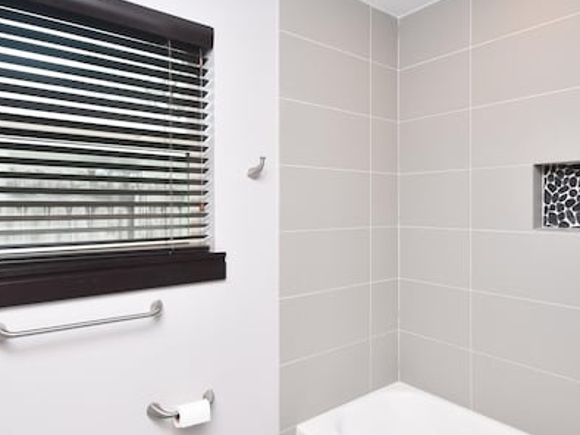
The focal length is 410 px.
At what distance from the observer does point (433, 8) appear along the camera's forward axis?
6.40ft

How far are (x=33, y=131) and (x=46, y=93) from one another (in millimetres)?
122

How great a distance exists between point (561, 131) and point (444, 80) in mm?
621

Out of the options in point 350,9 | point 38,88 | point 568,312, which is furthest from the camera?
point 350,9

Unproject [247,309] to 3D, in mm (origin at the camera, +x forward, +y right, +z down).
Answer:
(1674, -160, 364)

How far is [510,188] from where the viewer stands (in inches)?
65.8

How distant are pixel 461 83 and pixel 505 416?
1.53m

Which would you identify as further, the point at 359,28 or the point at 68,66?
the point at 359,28

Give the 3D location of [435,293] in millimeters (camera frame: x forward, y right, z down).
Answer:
(2003, 738, 378)

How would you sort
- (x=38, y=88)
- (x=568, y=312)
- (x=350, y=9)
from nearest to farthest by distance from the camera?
(x=38, y=88), (x=568, y=312), (x=350, y=9)

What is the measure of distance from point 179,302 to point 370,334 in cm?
103

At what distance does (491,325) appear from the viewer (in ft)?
5.81

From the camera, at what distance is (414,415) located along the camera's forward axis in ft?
6.63

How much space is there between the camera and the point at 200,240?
63.0 inches

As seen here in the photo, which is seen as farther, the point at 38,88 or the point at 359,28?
the point at 359,28

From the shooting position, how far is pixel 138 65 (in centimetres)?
144

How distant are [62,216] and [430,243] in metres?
1.57

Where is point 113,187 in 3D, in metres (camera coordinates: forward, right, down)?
(1.42, -0.58, -0.10)

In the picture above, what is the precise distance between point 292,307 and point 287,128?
0.78m

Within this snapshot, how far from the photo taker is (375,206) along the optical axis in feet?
6.78

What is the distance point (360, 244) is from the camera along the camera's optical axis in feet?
6.60

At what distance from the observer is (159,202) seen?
1495 millimetres

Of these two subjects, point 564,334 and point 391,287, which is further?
point 391,287
